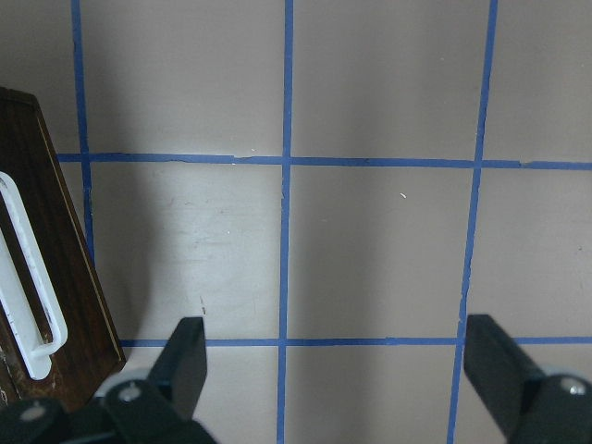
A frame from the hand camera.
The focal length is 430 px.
As the crow flies, the drawer at (80, 287) to pixel (166, 22) is 31.4 centimetres.
The camera is separated from the drawer at (80, 287) by 48.8 centimetres.
Looking through the camera, pixel (222, 62) is about 49.8 centimetres away.
The range from the camera to pixel (450, 268) is 56.5 centimetres.
Of pixel (555, 301) and pixel (281, 63), nearest the camera position is pixel (281, 63).
